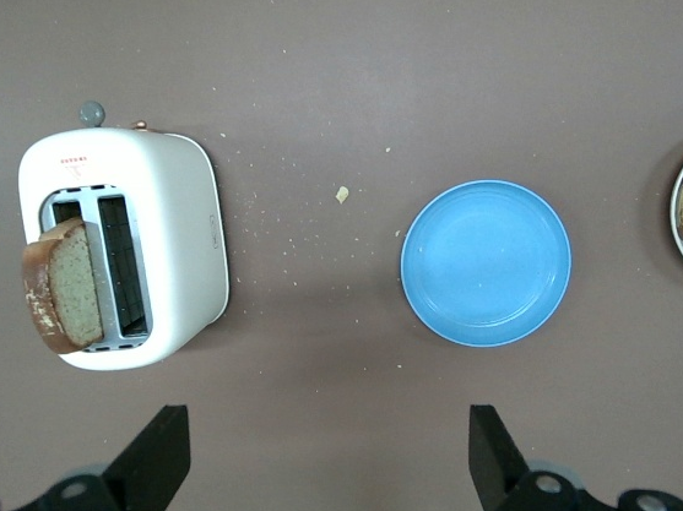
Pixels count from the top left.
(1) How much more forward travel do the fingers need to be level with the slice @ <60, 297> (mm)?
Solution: 212
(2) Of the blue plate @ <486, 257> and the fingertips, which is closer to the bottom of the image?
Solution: the fingertips
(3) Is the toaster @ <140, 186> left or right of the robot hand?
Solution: left
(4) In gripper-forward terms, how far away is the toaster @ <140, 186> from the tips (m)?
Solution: 0.256
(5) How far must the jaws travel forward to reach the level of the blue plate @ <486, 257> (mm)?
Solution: 407
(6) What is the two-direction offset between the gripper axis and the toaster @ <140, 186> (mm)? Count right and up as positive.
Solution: (-182, +83)
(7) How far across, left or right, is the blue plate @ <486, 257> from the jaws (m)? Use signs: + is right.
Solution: +0.160
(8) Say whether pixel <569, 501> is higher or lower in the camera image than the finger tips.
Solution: lower
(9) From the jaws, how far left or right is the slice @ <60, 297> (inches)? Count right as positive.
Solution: -9.0
